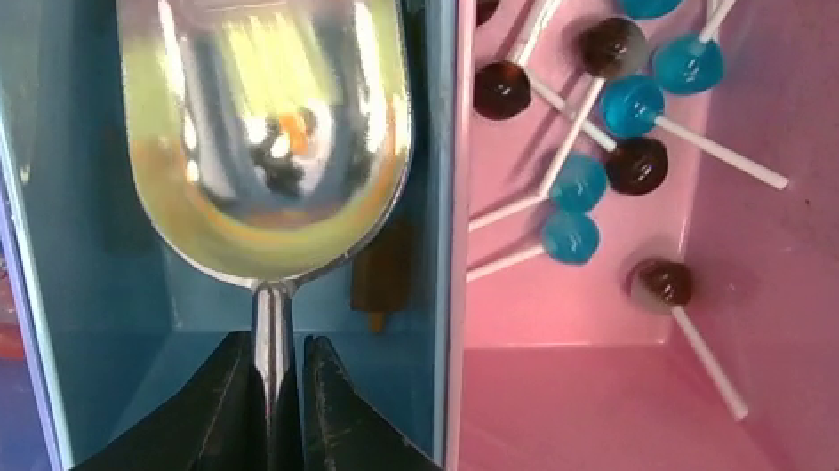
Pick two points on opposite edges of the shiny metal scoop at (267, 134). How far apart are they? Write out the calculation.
Physical size ≈ 5.5 cm
Opposite edges: (131, 150), (412, 118)
Size in the image = √((412 − 131)² + (150 − 118)²) = 283 px
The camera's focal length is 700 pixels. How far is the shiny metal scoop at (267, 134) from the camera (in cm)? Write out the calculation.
Depth = focal length × physical size / size in the image = 700 × 5.5 / 283 = 13.6 cm
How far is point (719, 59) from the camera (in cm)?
15.8
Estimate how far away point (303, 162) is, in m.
0.137
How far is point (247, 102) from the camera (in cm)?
13.7
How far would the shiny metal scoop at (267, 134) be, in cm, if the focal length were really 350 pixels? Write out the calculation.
Depth = focal length × physical size / size in the image = 350 × 5.5 / 283 = 6.8 cm
